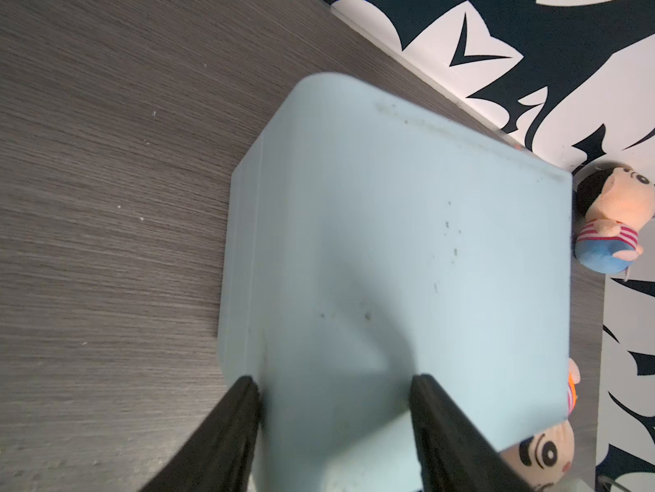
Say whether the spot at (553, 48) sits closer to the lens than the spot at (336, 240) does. Nope
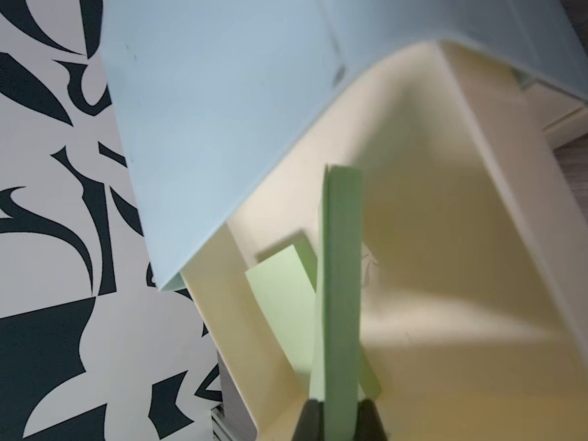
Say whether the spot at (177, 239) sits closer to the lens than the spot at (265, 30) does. Nope
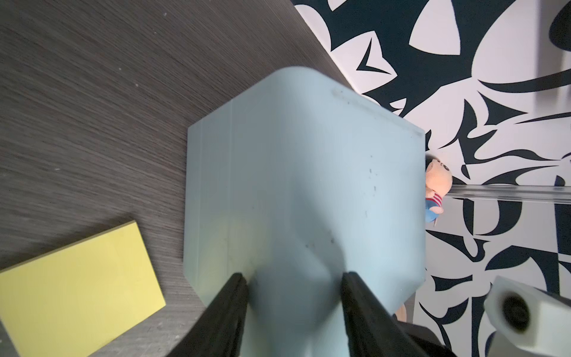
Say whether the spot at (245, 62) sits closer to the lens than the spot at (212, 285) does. Nope
